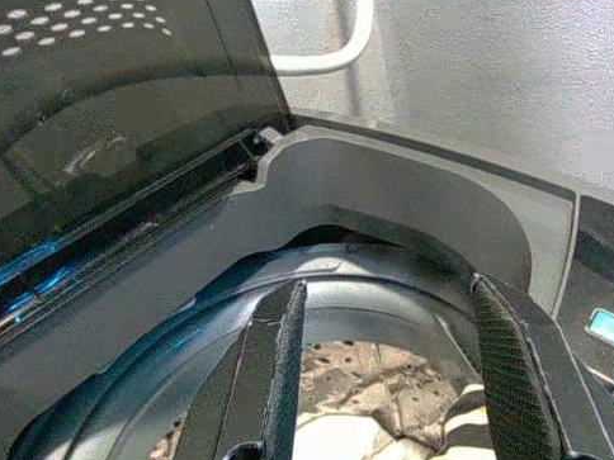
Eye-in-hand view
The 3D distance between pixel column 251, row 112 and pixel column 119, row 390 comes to 27.0 centimetres.
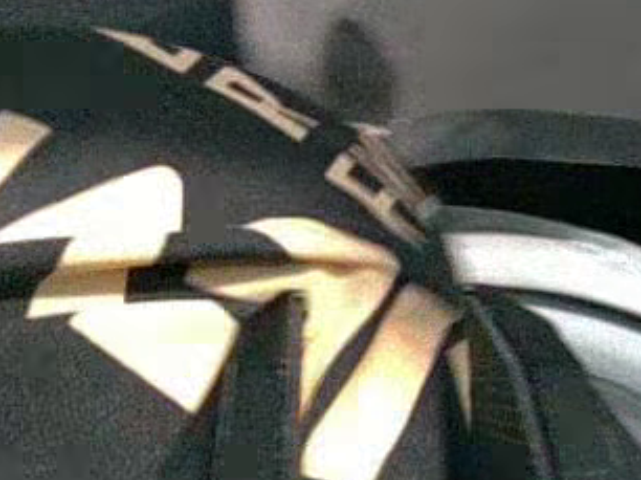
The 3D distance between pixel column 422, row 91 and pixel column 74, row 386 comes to 19.1 centimetres.
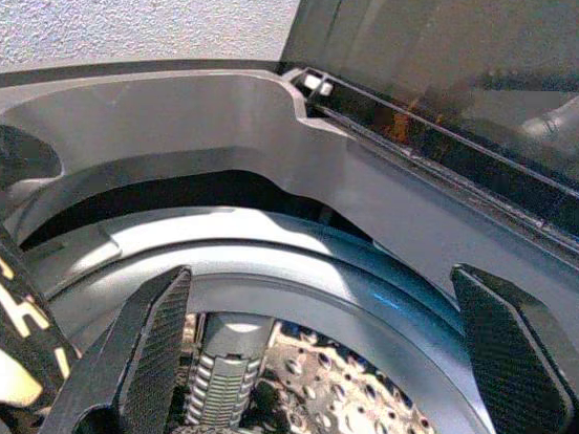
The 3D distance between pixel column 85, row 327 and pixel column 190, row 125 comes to 17.8 centimetres.
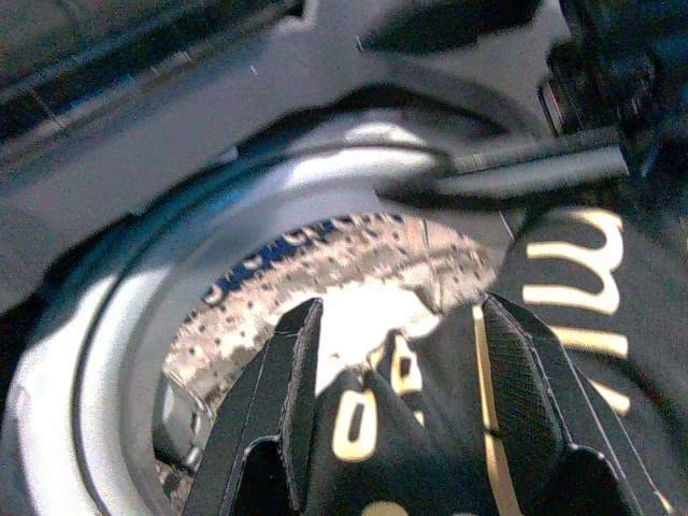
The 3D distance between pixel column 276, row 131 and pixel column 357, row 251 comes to 21.3 centimetres.
